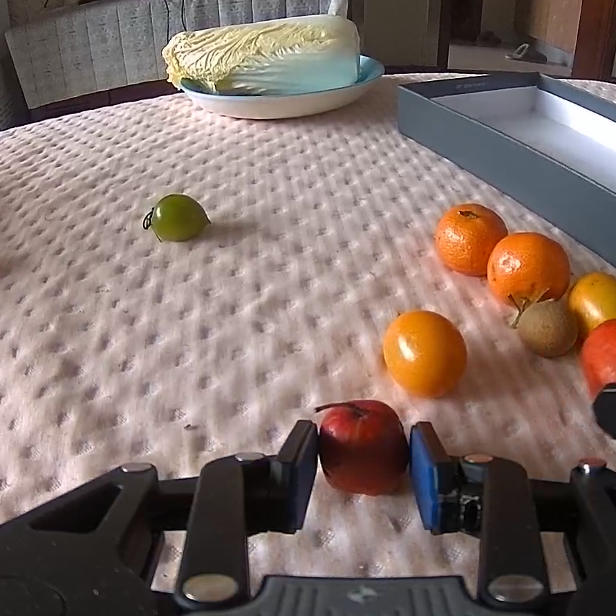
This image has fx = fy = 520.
For someone looking through this camera's viewfinder, is the green fruit located at column 177, row 217 on their left or right?
[A] right
[B] left
Answer: B
With columns numbered from the left edge, is the column shift that would bring the yellow fruit located at column 603, row 301 to the centre negative or positive?
[A] negative
[B] positive
Answer: A
An arrow in the image starts at the cabbage and ends at the orange fruit located at column 424, row 353. Ignoring vertical movement, which way does it point, right or left?
[A] left
[B] right
Answer: B
Which side should I shove the green fruit located at column 177, row 217 from, right or left, so it slides out of the frame across the closer side edge?
[A] left
[B] right
Answer: B
From the camera's view, to catch the orange fruit located at column 424, row 353 before it topples sideways into the yellow fruit located at column 603, row 301, put the support on its left or right side?
[A] left
[B] right
Answer: B
